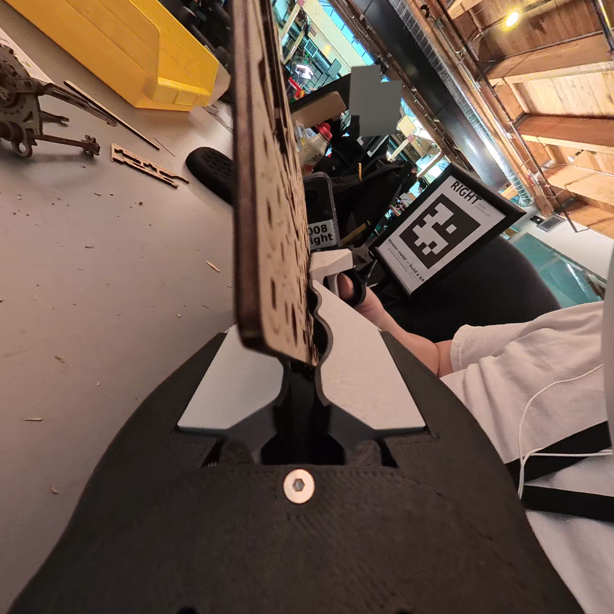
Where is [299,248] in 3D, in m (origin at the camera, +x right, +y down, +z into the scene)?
(-0.003, -0.025, 0.112)

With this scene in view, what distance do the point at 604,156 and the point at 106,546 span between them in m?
6.606

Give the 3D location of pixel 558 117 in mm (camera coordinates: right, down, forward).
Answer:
(4146, -3114, 4241)

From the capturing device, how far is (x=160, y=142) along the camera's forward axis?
35.5 centimetres

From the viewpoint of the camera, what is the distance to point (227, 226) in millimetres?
339

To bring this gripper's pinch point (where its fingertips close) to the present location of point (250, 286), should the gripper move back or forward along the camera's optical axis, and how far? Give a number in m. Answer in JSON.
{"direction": "back", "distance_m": 0.111}

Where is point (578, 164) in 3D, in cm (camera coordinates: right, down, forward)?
(486.1, -255.5, 462.0)

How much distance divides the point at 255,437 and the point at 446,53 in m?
6.514

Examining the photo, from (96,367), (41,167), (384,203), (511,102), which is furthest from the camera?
(511,102)

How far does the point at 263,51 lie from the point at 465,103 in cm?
663.0

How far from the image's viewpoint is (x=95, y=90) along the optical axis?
0.326 m

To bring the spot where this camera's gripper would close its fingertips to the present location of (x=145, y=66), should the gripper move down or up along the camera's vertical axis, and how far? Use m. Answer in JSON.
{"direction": "up", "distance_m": 0.299}

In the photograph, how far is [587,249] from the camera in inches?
187.31

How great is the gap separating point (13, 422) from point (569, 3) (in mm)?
5531

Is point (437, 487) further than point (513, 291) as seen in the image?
No

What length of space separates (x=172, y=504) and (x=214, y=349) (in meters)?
0.047

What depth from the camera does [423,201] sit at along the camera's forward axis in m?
0.695

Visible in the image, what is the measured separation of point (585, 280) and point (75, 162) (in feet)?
23.887

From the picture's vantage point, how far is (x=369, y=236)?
1.346m

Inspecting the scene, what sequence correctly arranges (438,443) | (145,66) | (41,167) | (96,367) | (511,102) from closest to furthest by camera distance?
(438,443), (96,367), (41,167), (145,66), (511,102)

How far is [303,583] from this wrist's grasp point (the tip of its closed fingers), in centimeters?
12.7

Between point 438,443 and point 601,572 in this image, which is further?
point 601,572

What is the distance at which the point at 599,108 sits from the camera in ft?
11.715

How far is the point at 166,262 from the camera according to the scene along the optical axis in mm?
229

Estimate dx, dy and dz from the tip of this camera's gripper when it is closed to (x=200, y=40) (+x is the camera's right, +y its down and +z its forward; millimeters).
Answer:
(-335, -829, 663)

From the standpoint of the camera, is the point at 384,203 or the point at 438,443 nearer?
the point at 438,443

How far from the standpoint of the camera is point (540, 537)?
18.1 cm
